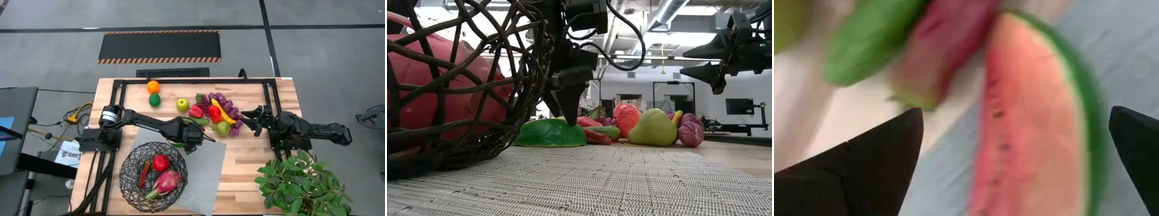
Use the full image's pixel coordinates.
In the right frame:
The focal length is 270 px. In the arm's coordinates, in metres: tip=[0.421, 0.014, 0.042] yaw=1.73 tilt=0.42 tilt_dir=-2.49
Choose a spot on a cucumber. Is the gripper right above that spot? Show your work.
Cucumber: at (898, 5)
Spot straight below the gripper: (1020, 115)
Offset right in the picture ≈ -0.063 m
Offset up in the picture ≈ 0.056 m
Picture right, in the arm's axes = (cos(yaw), sin(yaw)) = (cos(1.73), sin(1.73)) = (-0.159, 0.987)
Picture up, in the arm's axes = (-sin(yaw), cos(yaw)) = (-0.987, -0.159)
Move = offset right × picture right + offset up × picture up = -0.063 × (-0.159, 0.987) + 0.056 × (-0.987, -0.159) = (-0.045, -0.071) m
Target = tip + move = (0.421, 0.014) + (-0.045, -0.071) = (0.376, -0.057) m
Distance to move = √((-0.045)² + (-0.071)²) = 0.084 m
Lined up (within 0.02 m)? 0.084 ≥ 0.02, so no
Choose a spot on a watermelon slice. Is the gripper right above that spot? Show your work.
Watermelon slice: at (1039, 120)
Spot straight below the gripper: (1020, 115)
Offset right in the picture ≈ 0.009 m
Offset up in the picture ≈ -0.001 m
Picture right, in the arm's axes = (cos(yaw), sin(yaw)) = (cos(1.73), sin(1.73)) = (-0.159, 0.987)
Picture up, in the arm's axes = (-sin(yaw), cos(yaw)) = (-0.987, -0.159)
Move = offset right × picture right + offset up × picture up = 0.009 × (-0.159, 0.987) + (-0.001) × (-0.987, -0.159) = (0.000, 0.009) m
Target = tip + move = (0.421, 0.014) + (0.000, 0.009) = (0.421, 0.023) m
Distance to move = √(0.000² + 0.009²) = 0.009 m
Lined up (within 0.02 m)? 0.009 < 0.02, so yes
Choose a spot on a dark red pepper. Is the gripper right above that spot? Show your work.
Dark red pepper: at (965, 13)
Spot straight below the gripper: (1020, 115)
Offset right in the picture ≈ -0.027 m
Offset up in the picture ≈ 0.049 m
Picture right, in the arm's axes = (cos(yaw), sin(yaw)) = (cos(1.73), sin(1.73)) = (-0.159, 0.987)
Picture up, in the arm's axes = (-sin(yaw), cos(yaw)) = (-0.987, -0.159)
Move = offset right × picture right + offset up × picture up = -0.027 × (-0.159, 0.987) + 0.049 × (-0.987, -0.159) = (-0.044, -0.034) m
Target = tip + move = (0.421, 0.014) + (-0.044, -0.034) = (0.377, -0.020) m
Distance to move = √((-0.044)² + (-0.034)²) = 0.056 m
Lined up (within 0.02 m)? 0.056 ≥ 0.02, so no
